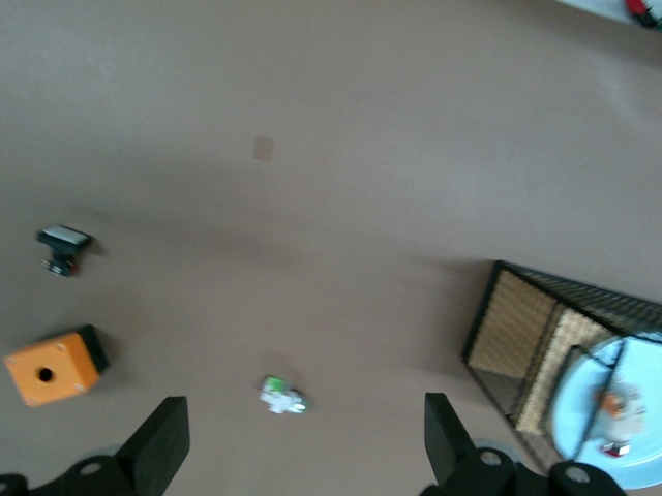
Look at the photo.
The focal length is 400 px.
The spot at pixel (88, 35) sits 480 millimetres from the camera.
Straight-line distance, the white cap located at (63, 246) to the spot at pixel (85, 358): 151 millimetres.
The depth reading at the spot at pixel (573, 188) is 544 millimetres.
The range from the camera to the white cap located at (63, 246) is 505 millimetres.
